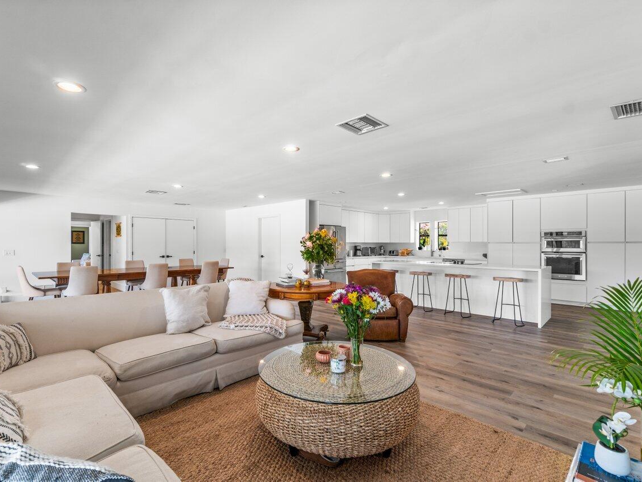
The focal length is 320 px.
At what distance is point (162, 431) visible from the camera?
2.16 meters

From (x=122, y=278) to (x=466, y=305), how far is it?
6.05 meters

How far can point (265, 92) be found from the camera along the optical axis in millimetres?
2224

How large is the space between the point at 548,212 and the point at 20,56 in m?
8.26

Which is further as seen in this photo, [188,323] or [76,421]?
[188,323]

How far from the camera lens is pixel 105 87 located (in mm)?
2100

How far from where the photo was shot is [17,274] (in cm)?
632

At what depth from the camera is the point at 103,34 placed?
62.0 inches

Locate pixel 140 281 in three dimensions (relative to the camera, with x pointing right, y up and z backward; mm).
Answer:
(-3410, -757, -5962)

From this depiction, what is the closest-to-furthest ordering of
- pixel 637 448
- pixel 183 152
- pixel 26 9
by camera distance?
1. pixel 26 9
2. pixel 637 448
3. pixel 183 152

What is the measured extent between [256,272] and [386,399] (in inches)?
289

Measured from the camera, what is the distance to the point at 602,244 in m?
6.36

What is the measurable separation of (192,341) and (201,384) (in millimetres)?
369

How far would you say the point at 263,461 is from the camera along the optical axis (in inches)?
74.6

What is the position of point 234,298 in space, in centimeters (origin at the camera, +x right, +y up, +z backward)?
(-96, -63, -351)

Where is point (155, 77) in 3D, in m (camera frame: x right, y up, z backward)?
(-1.05, 1.03, -2.00)

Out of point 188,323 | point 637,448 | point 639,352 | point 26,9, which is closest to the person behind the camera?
point 639,352

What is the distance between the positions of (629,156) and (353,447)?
4.59 m

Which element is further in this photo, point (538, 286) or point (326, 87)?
point (538, 286)

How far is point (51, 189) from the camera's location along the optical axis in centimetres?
603

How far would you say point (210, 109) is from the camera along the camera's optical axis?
2.48 m

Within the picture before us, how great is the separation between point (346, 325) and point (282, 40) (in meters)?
1.80

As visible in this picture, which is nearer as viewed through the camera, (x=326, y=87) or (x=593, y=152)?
(x=326, y=87)
